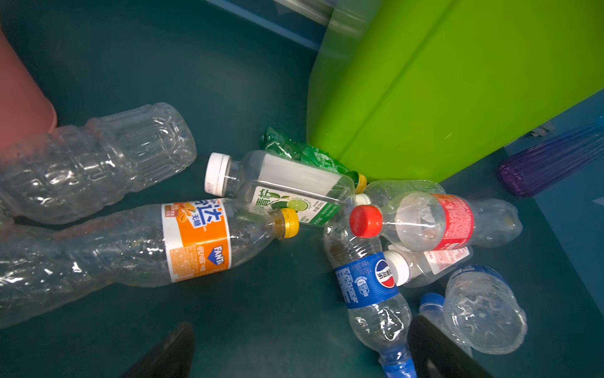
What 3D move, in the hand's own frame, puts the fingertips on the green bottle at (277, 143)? left: 0.7in, up: 1.5in, forward: 7.1in
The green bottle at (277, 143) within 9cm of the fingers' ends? no
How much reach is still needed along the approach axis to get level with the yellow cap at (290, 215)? about 5.0in
